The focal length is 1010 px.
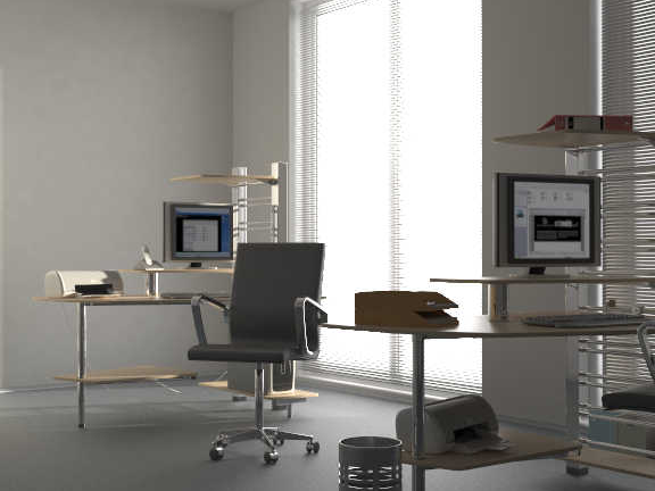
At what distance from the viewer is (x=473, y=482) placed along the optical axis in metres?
4.36

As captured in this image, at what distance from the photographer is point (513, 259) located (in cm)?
402

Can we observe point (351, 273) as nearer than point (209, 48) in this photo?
Yes

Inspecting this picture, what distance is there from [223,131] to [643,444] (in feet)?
15.1

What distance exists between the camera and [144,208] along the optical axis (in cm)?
785

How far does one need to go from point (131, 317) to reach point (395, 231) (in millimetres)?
2232

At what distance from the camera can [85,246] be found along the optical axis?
7550 mm

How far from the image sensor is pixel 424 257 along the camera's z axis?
6.62 meters

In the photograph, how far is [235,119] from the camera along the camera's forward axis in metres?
8.32

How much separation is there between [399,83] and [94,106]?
92.1 inches

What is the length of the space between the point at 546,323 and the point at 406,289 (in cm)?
327

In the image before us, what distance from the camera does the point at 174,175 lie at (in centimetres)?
802

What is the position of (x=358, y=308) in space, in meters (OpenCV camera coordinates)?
(0.11, 0.23, 3.64)

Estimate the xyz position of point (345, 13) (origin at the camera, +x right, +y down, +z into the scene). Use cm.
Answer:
(13, -168, 729)

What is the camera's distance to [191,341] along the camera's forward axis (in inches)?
319

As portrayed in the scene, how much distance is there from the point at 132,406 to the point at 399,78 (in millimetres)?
2806

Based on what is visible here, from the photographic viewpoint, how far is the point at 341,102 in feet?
24.0

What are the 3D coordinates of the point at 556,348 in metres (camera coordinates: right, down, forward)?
(1.28, 0.58, 5.68)

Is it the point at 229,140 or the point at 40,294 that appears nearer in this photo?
the point at 40,294

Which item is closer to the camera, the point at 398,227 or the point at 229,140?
the point at 398,227

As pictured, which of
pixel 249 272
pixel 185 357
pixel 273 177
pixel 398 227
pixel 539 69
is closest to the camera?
pixel 249 272

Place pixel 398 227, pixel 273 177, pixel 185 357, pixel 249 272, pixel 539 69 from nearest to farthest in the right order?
pixel 249 272
pixel 539 69
pixel 273 177
pixel 398 227
pixel 185 357

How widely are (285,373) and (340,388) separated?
120cm
